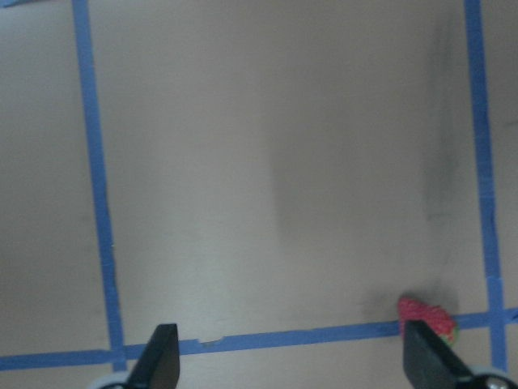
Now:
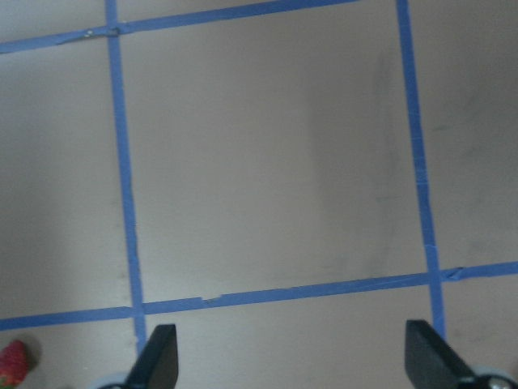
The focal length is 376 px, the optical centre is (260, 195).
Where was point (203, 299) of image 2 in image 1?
[200, 342]
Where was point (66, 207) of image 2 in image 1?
[23, 222]
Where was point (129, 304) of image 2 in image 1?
[107, 346]
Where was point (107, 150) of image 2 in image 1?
[74, 149]
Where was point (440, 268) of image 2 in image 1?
[505, 307]
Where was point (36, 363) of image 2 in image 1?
out of view
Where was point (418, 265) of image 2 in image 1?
[477, 302]
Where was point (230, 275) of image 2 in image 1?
[235, 312]
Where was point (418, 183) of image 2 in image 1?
[482, 196]
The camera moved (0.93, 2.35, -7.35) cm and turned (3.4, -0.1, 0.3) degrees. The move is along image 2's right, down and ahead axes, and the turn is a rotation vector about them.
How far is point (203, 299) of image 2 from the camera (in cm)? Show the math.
Same point in image 1: (200, 342)
Lens distortion: small
With the camera's turn undone = (200, 342) rotated by (-3.4, 0.1, -0.3) degrees = (200, 369)
Shift in y = 369 − 299 = 70 px
Pixels from centre = 369 − 195 = 174 px
Depth = (focal length × move down − pixels from centre × move ahead) / shift = (376 × 2.35 − 174 × (-7.35)) / 70 = (883.6 − (-1278.9)) / 70 = 2162.5 / 70 = 30.9 cm
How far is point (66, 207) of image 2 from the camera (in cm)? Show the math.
Same point in image 1: (23, 222)
Lens distortion: small
With the camera's turn undone = (23, 222) rotated by (-3.4, 0.1, -0.3) degrees = (23, 246)
Shift in x = 23 − 66 = -43 px
Pixels from centre = 23 − 260 = -237 px
Depth = (focal length × move right − pixels from centre × move ahead) / shift = (376 × 0.93 − (-237) × (-7.35)) / (-43) = (349.68 − 1741.95) / (-43) = -1392.27 / (-43) = 32.4 cm
